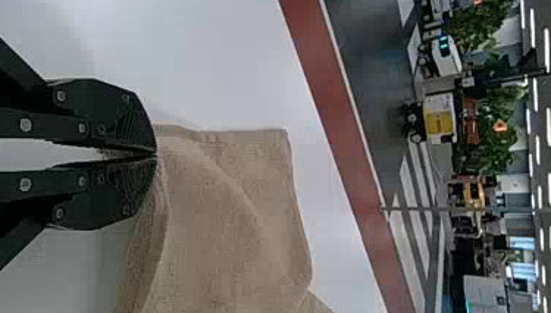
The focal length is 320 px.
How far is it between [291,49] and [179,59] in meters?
0.248

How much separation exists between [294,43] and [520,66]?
17.207ft

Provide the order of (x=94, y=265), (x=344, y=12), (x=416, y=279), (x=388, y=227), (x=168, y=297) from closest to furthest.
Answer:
(x=94, y=265) → (x=168, y=297) → (x=344, y=12) → (x=388, y=227) → (x=416, y=279)

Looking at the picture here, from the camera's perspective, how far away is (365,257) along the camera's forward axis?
715mm

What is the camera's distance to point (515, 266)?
865.2 cm

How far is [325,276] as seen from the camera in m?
0.543

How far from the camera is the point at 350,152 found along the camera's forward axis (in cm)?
302.0

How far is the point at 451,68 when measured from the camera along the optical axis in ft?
21.055

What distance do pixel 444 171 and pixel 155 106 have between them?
8.564 m

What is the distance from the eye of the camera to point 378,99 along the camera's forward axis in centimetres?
401.2

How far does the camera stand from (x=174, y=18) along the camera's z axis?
12.42 inches

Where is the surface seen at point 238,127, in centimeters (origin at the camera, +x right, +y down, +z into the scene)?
(-4.5, -3.6, 38.6)

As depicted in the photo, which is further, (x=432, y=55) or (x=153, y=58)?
(x=432, y=55)

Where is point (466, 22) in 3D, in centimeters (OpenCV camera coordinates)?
(471.1, -330.7, 795.2)

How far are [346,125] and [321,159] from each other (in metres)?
2.503

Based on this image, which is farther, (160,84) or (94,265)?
(160,84)

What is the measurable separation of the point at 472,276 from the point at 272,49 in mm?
8587

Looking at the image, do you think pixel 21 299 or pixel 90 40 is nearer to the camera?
pixel 21 299

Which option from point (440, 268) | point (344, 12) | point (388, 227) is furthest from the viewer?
point (440, 268)

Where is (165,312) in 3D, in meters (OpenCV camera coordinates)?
(-0.096, 0.135, 0.271)

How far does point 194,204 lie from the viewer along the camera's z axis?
31.2 centimetres

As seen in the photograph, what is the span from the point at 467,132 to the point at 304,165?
1076.2 cm

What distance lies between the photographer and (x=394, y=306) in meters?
3.768
